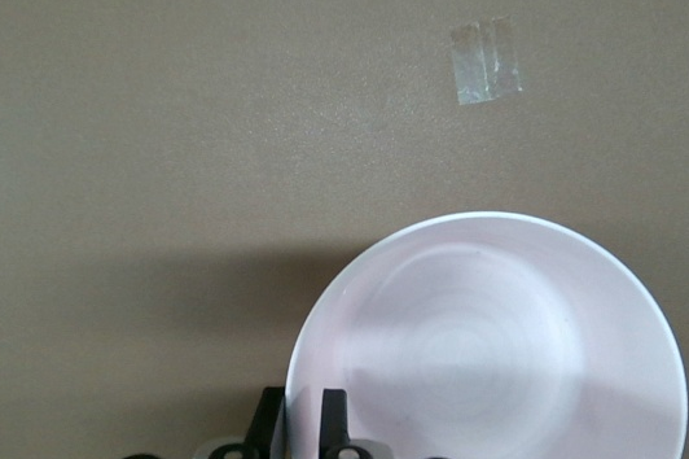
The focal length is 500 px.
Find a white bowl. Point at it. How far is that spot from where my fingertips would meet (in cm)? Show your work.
Where the fingertips would meet: at (304, 418), depth ≈ 16.4 cm
White bowl: at (491, 342), depth ≈ 18.4 cm
Ahead = object depth - fingertip depth = 18.4 - 16.4 = 2.0 cm
Right of the fingertips ≈ 6.8 cm
Down from the fingertips ≈ -2.0 cm
Straight-line distance = sqrt(ahead^2 + right^2 + down^2) = sqrt(2.0^2 + 6.8^2 + (-2.0)^2) = 7.4 cm
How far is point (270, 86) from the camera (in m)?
0.192
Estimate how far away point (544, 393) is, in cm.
18.1
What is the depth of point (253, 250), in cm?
19.6
